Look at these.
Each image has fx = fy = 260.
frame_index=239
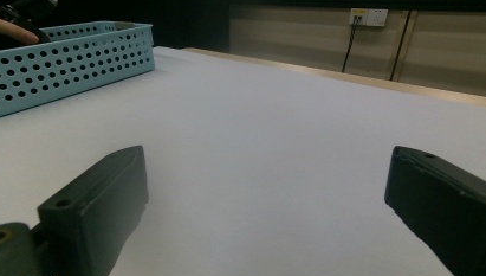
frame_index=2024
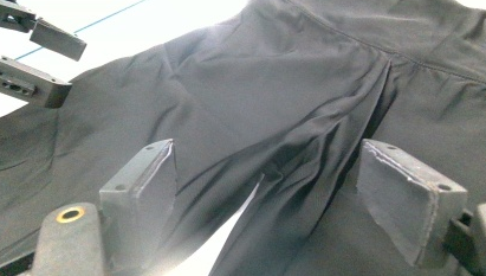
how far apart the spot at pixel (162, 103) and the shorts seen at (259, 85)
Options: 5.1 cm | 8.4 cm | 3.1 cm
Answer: 8.4 cm
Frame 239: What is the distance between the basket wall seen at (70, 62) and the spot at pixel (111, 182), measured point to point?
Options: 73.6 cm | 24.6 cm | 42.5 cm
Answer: 42.5 cm
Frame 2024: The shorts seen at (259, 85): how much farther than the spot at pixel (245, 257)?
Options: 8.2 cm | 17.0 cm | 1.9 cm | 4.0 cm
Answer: 8.2 cm
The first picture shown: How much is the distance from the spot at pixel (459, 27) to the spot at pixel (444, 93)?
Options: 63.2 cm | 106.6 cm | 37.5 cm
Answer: 106.6 cm
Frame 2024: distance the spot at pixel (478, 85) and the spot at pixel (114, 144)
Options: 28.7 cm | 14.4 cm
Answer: 28.7 cm
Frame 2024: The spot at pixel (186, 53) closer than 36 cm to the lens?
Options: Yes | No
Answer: Yes
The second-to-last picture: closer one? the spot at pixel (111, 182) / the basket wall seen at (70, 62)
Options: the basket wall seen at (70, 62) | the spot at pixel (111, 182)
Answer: the spot at pixel (111, 182)
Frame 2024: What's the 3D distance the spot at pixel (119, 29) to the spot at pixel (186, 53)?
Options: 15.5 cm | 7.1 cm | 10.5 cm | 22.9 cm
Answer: 10.5 cm
